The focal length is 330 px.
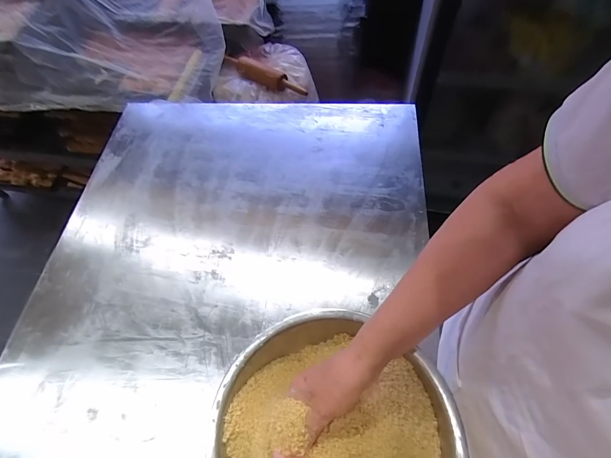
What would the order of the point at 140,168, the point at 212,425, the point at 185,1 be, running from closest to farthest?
the point at 212,425, the point at 140,168, the point at 185,1

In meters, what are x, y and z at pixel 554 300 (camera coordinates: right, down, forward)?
(0.170, 0.049, 0.224)

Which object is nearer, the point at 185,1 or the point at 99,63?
the point at 99,63

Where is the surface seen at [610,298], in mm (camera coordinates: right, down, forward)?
(163, 37, 175)

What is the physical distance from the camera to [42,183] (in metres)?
1.697

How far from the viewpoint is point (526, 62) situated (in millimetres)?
904

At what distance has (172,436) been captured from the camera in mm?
531

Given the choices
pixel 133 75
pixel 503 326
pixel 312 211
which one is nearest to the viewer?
pixel 503 326

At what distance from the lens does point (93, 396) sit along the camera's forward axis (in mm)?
568

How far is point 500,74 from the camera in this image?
936 millimetres

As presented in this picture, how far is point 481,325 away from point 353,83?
1257mm

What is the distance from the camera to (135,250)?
709 mm

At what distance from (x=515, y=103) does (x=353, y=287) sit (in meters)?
0.862

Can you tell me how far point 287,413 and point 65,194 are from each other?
5.851 feet

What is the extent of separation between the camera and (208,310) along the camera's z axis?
629 millimetres

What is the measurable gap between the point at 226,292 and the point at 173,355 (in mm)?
142

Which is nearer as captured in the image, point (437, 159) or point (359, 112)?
point (359, 112)

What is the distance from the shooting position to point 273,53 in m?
1.060

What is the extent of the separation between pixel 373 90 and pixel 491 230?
1.310 meters

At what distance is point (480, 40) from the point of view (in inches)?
35.52

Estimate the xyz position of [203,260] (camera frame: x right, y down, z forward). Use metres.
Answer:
(-0.213, 0.066, 0.685)

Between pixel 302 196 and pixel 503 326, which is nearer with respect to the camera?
pixel 503 326

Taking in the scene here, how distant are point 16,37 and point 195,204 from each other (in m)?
0.799
